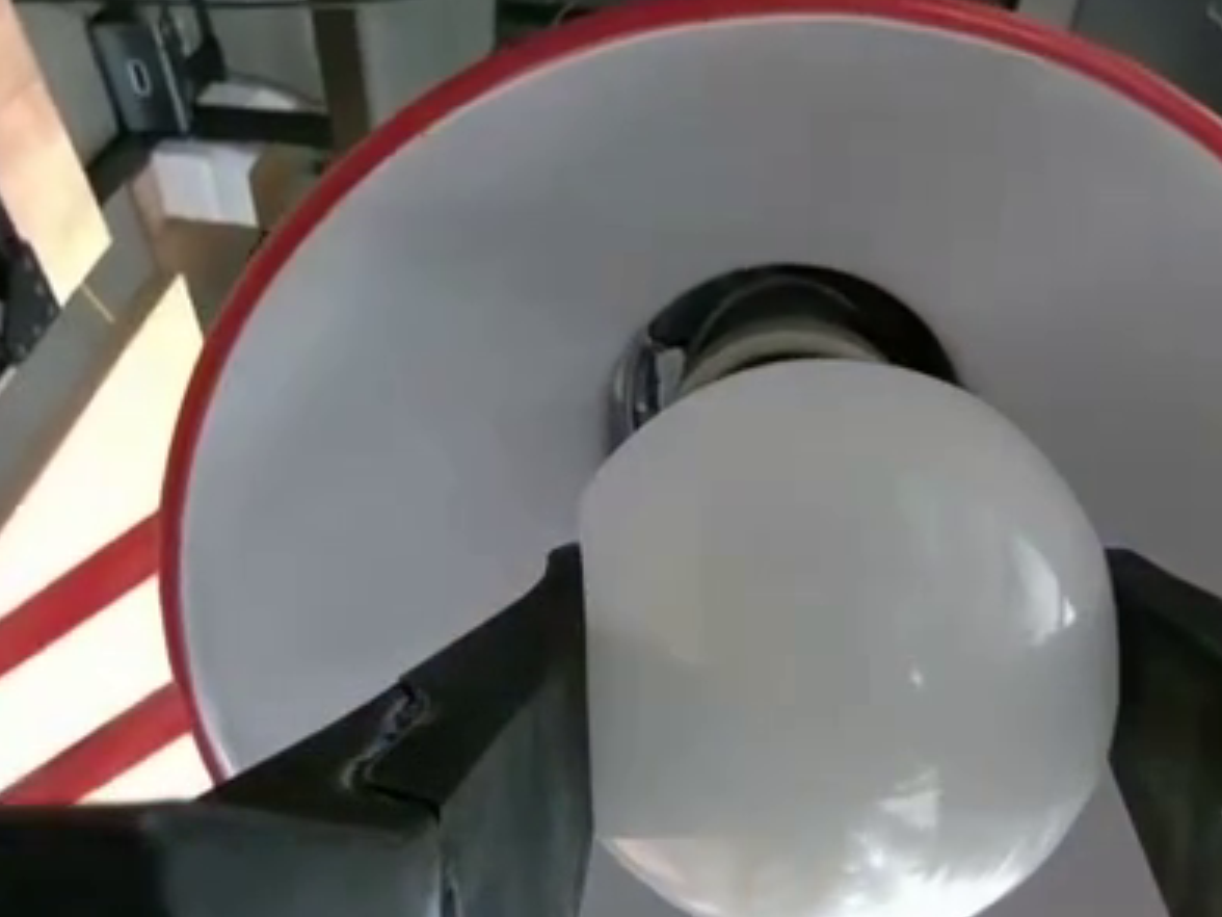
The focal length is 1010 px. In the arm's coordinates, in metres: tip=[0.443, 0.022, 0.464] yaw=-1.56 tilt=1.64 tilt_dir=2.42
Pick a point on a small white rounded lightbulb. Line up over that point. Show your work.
Small white rounded lightbulb: at (846, 650)
Going straight down, the gripper lands at: (262, 569)
Error right in the picture: about 0.021 m
Error up in the picture: about 0.013 m, ignoring height (the point only appears below the landing spot because of the viewpoint)
Picture right, in the arm's axes = (cos(yaw), sin(yaw)) = (cos(-1.56), sin(-1.56)) = (0.011, -1.000)
Picture up, in the arm's axes = (-sin(yaw), cos(yaw)) = (1.000, 0.011)
Move = error right * picture right + error up * picture up = 0.021 * (0.011, -1.000) + 0.013 * (1.000, 0.011) = (0.013, -0.021) m
New position = tip + move = (0.443, 0.022) + (0.013, -0.021) = (0.456, 0.001) m
Length of the move = sqrt(0.013^2 + (-0.021)^2) = 0.025 m
Lined up before moving (within 0.02 m)? 0.025 >= 0.02, so no
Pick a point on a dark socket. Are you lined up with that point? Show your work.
Dark socket: at (777, 329)
Going straight down, the gripper lands at: (262, 569)
Error right in the picture: about 0.007 m
Error up in the picture: about -0.029 m, ignoring height (the point only appears above the landing spot because of the viewpoint)
Picture right, in the arm's axes = (cos(yaw), sin(yaw)) = (cos(-1.56), sin(-1.56)) = (0.011, -1.000)
Picture up, in the arm's axes = (-sin(yaw), cos(yaw)) = (1.000, 0.011)
Move = error right * picture right + error up * picture up = 0.007 * (0.011, -1.000) + (-0.029) * (1.000, 0.011) = (-0.029, -0.007) m
New position = tip + move = (0.443, 0.022) + (-0.029, -0.007) = (0.414, 0.015) m
Length of the move = sqrt((-0.029)^2 + (-0.007)^2) = 0.030 m
Lined up (within 0.02 m)? 0.030 >= 0.02, so no
